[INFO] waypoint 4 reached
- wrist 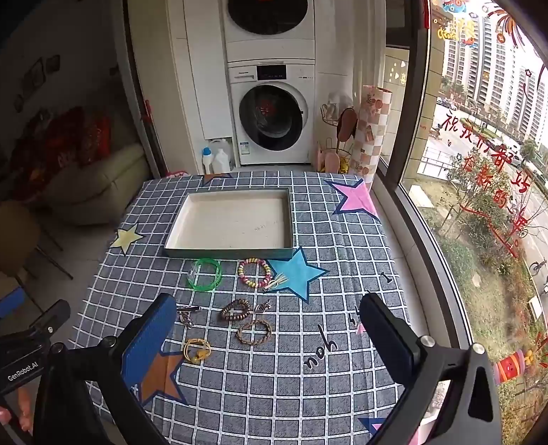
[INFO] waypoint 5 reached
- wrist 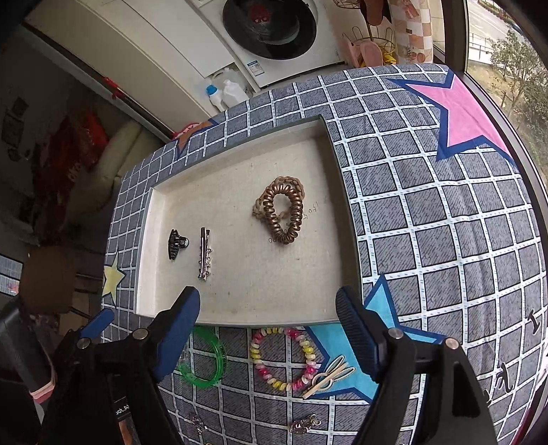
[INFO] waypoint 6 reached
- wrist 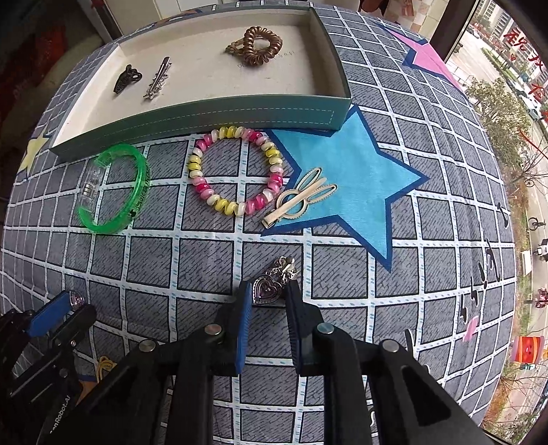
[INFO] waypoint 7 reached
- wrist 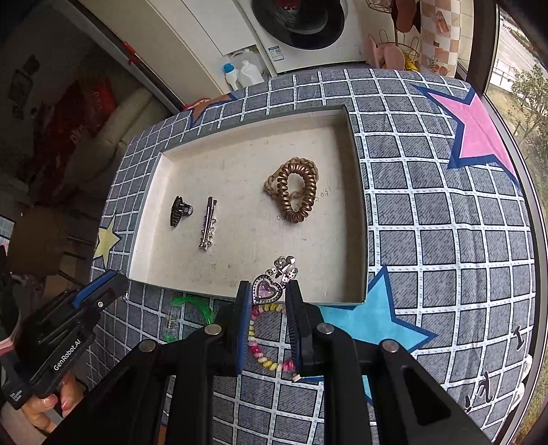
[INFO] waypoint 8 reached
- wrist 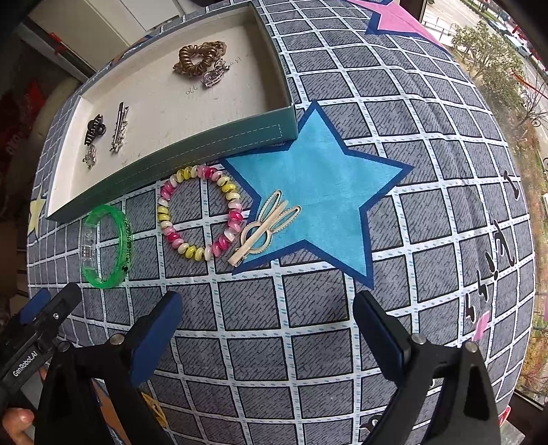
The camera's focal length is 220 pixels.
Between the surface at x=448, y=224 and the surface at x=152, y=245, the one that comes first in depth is the surface at x=448, y=224.
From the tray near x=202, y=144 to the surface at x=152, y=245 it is 86 mm.
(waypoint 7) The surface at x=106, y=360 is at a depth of 254 mm.
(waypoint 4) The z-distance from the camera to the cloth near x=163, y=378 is 273 mm.
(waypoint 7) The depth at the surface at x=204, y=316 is 219 mm.
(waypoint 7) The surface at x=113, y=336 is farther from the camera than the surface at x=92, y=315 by 154 mm.
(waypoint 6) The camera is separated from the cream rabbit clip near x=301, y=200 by 140 mm.
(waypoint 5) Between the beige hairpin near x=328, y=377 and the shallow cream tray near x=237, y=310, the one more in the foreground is the beige hairpin.
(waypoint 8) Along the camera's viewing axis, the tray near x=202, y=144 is 127 mm out.
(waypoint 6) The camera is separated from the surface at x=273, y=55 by 156 mm.
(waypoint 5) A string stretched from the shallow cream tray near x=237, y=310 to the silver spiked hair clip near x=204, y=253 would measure 80 mm.
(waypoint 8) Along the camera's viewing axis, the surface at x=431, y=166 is 124 mm out.
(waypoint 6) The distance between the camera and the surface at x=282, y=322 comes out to 121 mm.
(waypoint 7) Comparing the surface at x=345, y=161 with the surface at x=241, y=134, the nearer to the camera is the surface at x=345, y=161.
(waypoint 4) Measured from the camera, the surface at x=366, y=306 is 99 mm away.
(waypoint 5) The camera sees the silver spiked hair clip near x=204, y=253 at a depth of 248 mm.
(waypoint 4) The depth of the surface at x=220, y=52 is 1102 mm.
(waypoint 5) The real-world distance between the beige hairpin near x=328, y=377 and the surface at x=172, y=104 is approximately 1230 mm.
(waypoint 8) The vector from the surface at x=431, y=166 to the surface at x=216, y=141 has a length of 150 mm.
